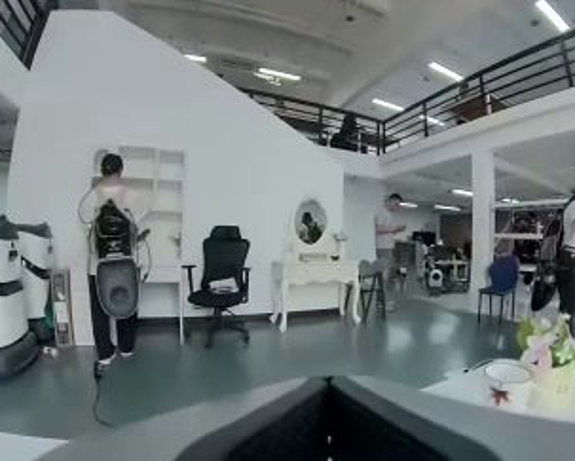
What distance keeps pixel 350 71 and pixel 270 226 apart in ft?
17.681

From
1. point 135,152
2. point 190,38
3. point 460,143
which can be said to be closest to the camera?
point 135,152

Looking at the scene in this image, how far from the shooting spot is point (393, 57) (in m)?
5.240

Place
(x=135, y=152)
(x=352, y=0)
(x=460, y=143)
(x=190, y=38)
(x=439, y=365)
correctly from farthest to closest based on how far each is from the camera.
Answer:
(x=190, y=38) > (x=352, y=0) > (x=460, y=143) > (x=135, y=152) > (x=439, y=365)

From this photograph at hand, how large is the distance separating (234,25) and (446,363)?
739.4 cm

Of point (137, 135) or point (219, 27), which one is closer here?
point (137, 135)

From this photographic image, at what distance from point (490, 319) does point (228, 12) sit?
742.9 centimetres

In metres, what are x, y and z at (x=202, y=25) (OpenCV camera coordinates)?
(-2.061, -4.706, 5.732)

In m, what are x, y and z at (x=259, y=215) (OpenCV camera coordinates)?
(-0.333, -0.176, 3.337)

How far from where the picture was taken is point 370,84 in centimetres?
601.0

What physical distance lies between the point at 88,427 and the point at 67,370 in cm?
78.0

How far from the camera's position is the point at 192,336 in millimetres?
2736

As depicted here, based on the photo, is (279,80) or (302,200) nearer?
(302,200)

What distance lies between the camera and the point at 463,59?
5.198 meters

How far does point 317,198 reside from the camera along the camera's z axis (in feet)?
11.807

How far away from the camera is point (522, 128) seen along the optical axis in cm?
276.4

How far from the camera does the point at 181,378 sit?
193.1cm

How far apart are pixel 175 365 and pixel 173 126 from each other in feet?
7.899

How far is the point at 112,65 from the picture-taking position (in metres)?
2.751

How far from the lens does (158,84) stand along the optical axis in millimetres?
2928

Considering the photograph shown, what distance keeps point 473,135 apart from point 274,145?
2766 millimetres

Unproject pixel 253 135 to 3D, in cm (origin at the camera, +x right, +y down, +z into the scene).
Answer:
(-41.6, -112.7, 332.0)
